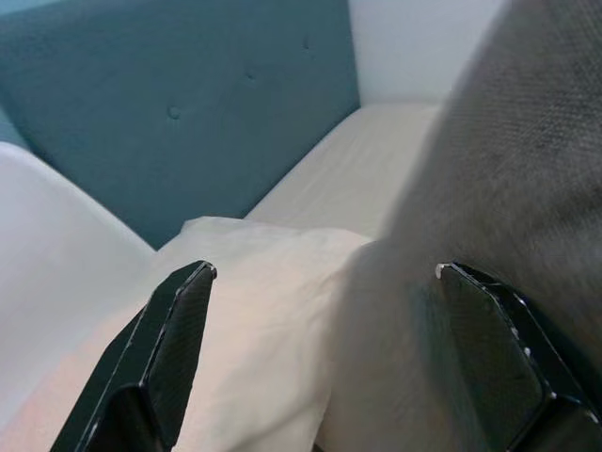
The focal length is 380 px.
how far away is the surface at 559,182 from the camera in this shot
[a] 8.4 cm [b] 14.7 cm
a

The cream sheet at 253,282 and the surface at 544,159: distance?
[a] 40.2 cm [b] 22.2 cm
a

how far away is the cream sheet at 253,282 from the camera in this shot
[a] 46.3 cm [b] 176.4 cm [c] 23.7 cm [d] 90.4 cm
a

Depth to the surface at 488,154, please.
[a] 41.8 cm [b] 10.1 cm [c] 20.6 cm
b

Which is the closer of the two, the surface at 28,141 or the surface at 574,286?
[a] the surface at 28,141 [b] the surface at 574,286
b

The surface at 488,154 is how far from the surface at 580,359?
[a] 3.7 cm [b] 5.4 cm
b

